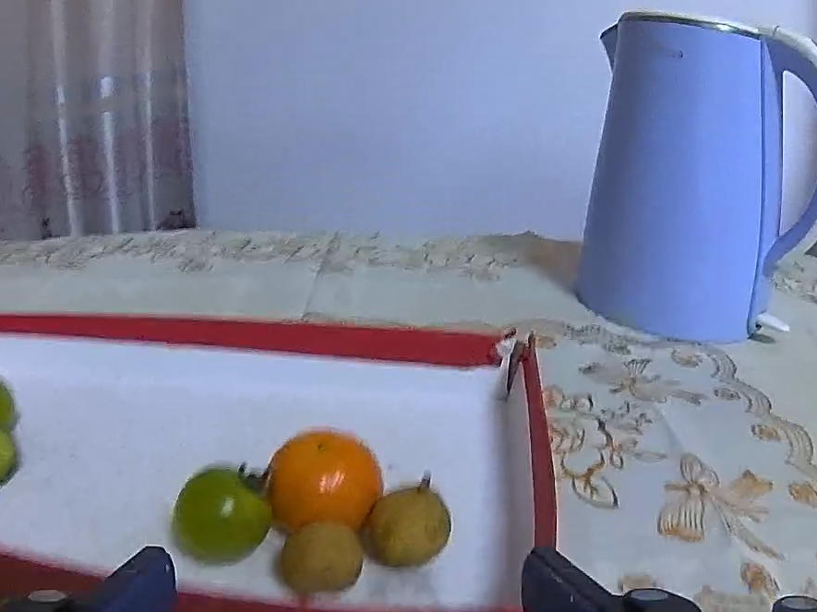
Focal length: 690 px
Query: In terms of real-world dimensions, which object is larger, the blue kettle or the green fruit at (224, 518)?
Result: The blue kettle.
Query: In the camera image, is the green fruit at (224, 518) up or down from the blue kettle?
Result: Down.
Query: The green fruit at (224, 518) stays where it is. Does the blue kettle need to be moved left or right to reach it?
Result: Left.
